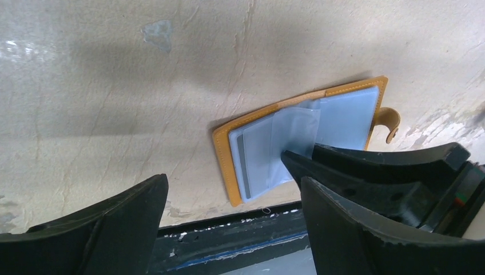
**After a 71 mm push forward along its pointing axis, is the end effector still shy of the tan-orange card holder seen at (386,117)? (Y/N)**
Y

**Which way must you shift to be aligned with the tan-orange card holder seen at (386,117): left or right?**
right

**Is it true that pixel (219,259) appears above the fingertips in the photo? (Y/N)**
N

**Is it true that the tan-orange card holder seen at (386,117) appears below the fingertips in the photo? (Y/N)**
N

